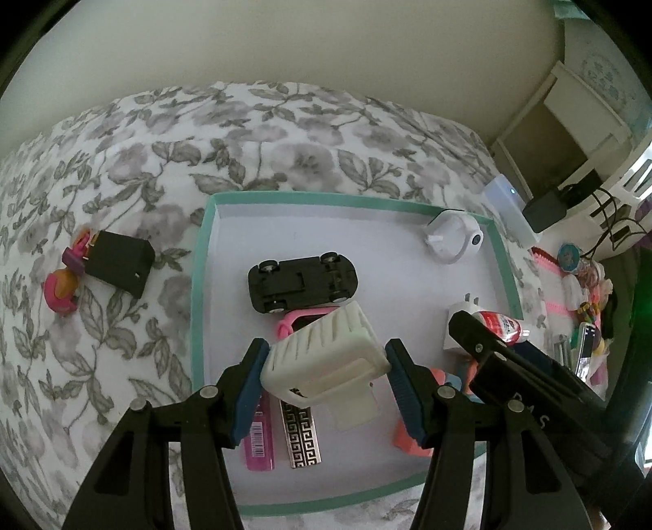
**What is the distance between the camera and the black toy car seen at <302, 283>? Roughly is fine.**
16 cm

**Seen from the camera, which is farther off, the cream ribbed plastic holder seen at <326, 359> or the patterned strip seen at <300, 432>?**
The patterned strip

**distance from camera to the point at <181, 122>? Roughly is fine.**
23 cm

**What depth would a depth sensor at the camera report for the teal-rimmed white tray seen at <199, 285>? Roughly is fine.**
15 cm

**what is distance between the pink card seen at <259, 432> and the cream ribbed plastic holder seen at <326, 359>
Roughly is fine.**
9 cm

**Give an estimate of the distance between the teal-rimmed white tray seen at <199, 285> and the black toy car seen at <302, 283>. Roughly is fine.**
7 cm

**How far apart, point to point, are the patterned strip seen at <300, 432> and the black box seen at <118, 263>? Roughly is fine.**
17 cm

